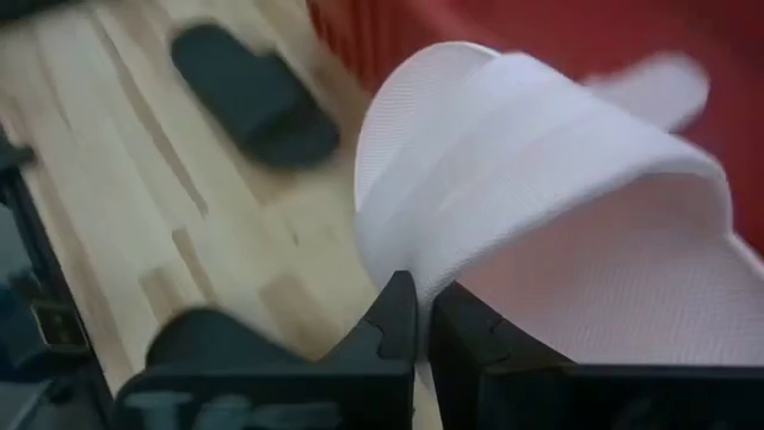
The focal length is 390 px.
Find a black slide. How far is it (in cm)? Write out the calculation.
Pixel: (256, 97)
Edge pixels: (221, 122), (288, 66)
Size in the image = sqrt((288 - 221)**2 + (122 - 66)**2) = 87 px
True size ~ 8.9 cm
Distance = focal length * true size / size in the image = 390 * 8.9 / 87 = 39.9 cm
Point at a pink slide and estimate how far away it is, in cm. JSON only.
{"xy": [537, 196], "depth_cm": 8.9}
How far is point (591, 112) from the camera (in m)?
0.100
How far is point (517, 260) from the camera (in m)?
0.146
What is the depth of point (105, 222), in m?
0.383
